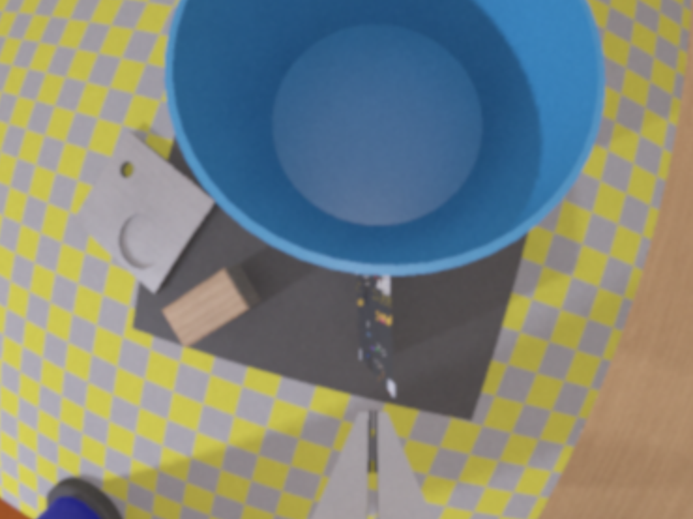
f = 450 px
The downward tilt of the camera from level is 86 degrees.
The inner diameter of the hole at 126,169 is 1.4 cm.
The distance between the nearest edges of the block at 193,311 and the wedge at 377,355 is 7.4 cm.
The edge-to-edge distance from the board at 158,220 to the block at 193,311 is 2.1 cm.
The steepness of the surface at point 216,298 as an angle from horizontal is 0 degrees.
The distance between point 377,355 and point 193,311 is 13.1 cm.
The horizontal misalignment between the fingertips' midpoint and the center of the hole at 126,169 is 21.9 cm.
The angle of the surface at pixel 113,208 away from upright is 90 degrees.
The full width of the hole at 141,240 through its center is 4.4 cm.
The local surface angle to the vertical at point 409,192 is 90 degrees.
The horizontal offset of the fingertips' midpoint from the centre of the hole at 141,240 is 18.3 cm.
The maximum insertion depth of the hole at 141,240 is 0.4 cm.
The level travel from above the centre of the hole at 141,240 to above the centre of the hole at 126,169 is 5.9 cm.
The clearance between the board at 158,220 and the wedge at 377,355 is 11.6 cm.
